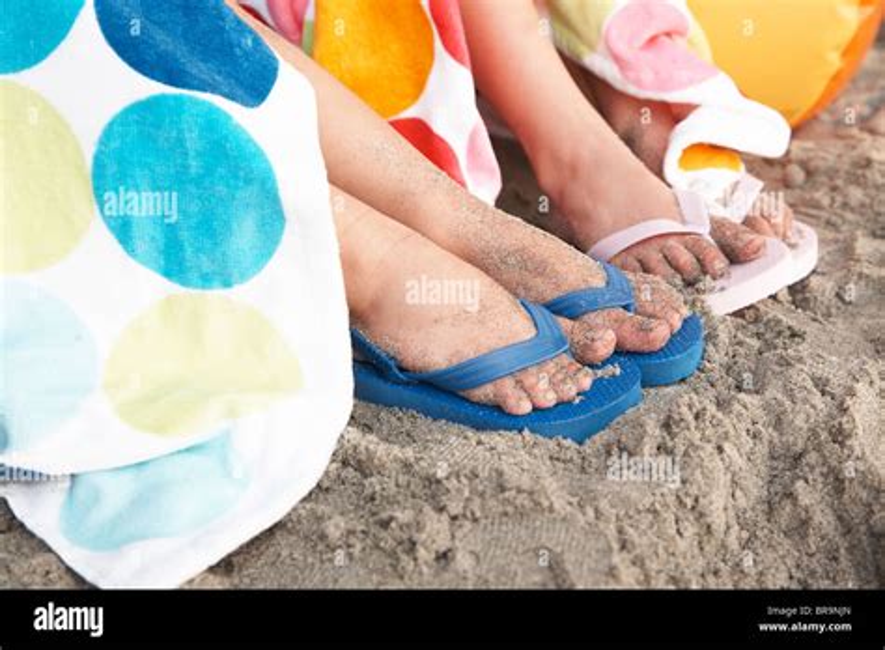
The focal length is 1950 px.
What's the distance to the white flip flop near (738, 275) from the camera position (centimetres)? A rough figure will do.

123 centimetres

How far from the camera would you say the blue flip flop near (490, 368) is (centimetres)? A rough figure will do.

110 centimetres

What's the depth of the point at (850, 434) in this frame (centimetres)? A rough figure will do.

109 centimetres

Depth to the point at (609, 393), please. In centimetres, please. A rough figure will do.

111 centimetres

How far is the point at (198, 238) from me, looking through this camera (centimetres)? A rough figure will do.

109 centimetres

